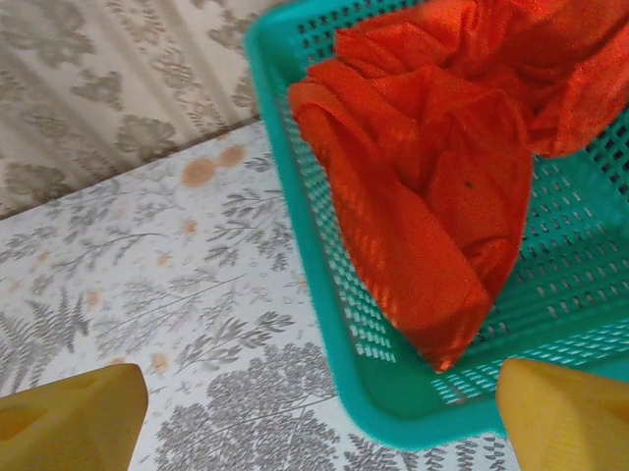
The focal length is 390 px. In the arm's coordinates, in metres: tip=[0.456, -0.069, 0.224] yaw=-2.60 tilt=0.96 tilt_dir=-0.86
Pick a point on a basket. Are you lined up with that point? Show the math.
Basket: at (393, 406)
Where the gripper would land if lowered vertically: (372, 411)
Offset right in the picture: about 0.010 m
Offset up in the picture: about 0.002 m
Picture right, in the arm's axes = (cos(yaw), sin(yaw)) = (cos(-2.60), sin(-2.60)) = (-0.857, -0.516)
Picture up, in the arm's axes = (-sin(yaw), cos(yaw)) = (0.516, -0.857)
Move = offset right * picture right + offset up * picture up = 0.010 * (-0.857, -0.516) + 0.002 * (0.516, -0.857) = (-0.008, -0.007) m
New position = tip + move = (0.456, -0.069) + (-0.008, -0.007) = (0.448, -0.076) m
Length of the move = sqrt((-0.008)^2 + (-0.007)^2) = 0.011 m
Lined up (within 0.02 m)? 0.011 < 0.02, so yes
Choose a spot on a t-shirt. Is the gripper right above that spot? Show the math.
T-shirt: at (432, 167)
Where the gripper would land if lowered vertically: (372, 411)
Offset right in the picture: about 0.058 m
Offset up in the picture: about 0.196 m
Picture right, in the arm's axes = (cos(yaw), sin(yaw)) = (cos(-2.60), sin(-2.60)) = (-0.857, -0.516)
Picture up, in the arm's axes = (-sin(yaw), cos(yaw)) = (0.516, -0.857)
Move = offset right * picture right + offset up * picture up = 0.058 * (-0.857, -0.516) + 0.196 * (0.516, -0.857) = (0.051, -0.198) m
New position = tip + move = (0.456, -0.069) + (0.051, -0.198) = (0.507, -0.267) m
Length of the move = sqrt(0.051^2 + (-0.198)^2) = 0.204 m
Lined up (within 0.02 m)? 0.204 >= 0.02, so no
